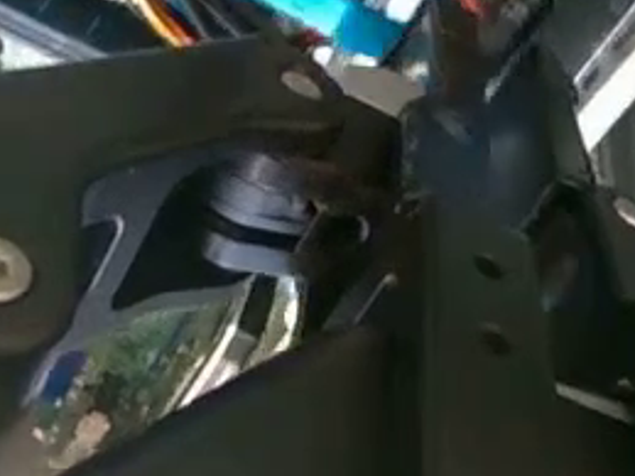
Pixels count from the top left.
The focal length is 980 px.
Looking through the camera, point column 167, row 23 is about 11 in away.
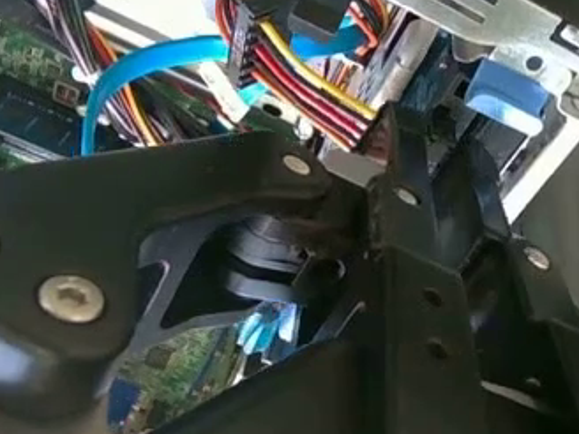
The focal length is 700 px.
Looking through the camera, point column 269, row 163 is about 4 in away.
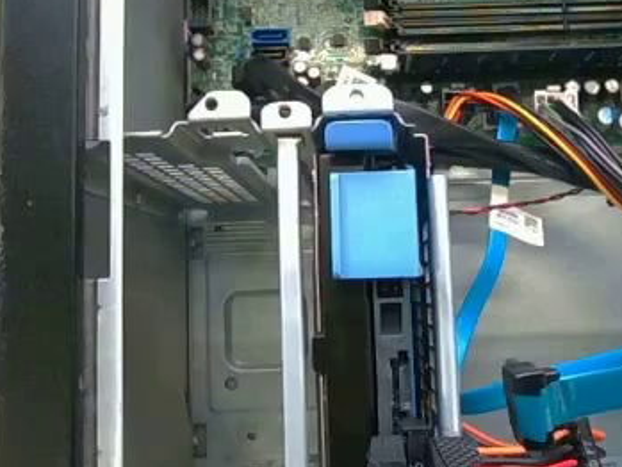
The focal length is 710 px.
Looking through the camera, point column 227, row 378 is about 13 in away.
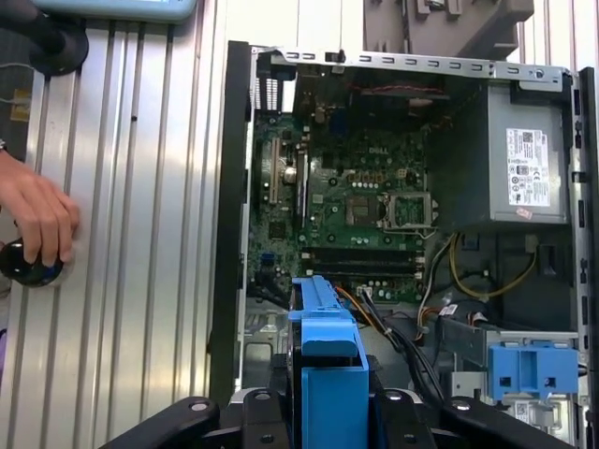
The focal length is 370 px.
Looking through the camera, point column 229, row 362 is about 12 in away.
